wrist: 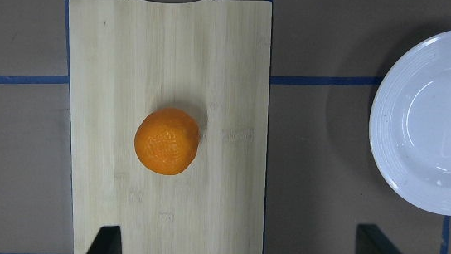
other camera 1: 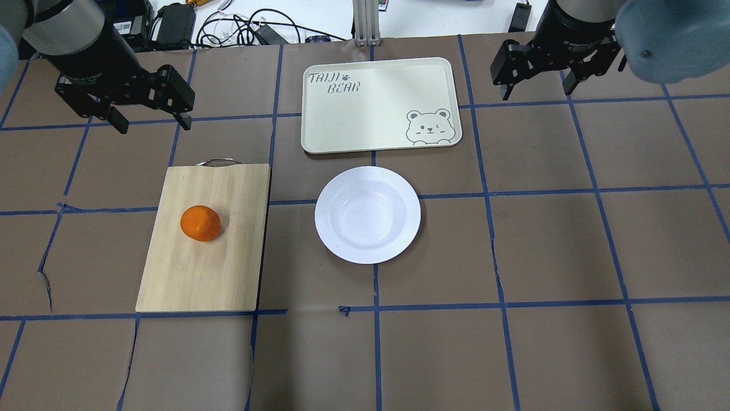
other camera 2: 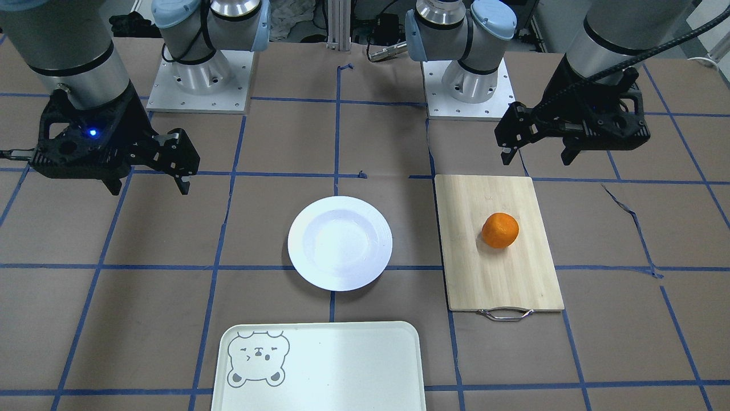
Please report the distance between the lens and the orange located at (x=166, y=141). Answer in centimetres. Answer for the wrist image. 40.7 cm
